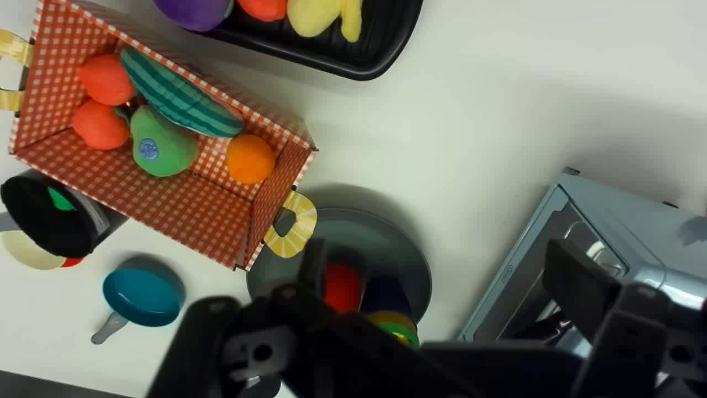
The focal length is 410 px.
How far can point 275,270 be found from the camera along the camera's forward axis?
0.553 m

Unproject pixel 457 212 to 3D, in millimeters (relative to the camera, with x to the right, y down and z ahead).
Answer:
(130, 16, 518)

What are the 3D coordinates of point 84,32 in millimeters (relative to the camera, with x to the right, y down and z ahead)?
(-263, -163, 394)

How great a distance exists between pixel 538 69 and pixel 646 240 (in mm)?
199

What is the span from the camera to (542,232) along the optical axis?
47.3cm

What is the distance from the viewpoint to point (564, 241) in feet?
0.479

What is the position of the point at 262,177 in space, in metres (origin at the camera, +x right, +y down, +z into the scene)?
(-0.106, -0.025, 0.460)

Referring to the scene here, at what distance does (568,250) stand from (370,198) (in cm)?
38.0

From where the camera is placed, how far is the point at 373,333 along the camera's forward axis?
91 millimetres

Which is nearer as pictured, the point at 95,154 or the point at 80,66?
the point at 80,66

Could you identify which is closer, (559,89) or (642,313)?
(642,313)

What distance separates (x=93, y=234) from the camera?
45.6 centimetres

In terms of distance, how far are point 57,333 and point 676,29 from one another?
0.949 m

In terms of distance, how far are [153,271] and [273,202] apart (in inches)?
10.06

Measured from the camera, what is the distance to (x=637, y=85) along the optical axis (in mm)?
431

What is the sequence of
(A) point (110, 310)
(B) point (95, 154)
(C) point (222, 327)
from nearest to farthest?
(C) point (222, 327) < (B) point (95, 154) < (A) point (110, 310)

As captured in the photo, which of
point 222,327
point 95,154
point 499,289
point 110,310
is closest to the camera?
point 222,327

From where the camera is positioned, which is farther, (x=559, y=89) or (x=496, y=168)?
(x=496, y=168)

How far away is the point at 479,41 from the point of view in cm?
42.4

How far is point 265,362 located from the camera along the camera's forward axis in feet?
0.378

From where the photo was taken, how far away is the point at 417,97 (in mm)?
455

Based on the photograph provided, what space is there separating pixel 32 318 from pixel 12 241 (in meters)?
0.202

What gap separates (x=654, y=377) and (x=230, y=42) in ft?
1.423
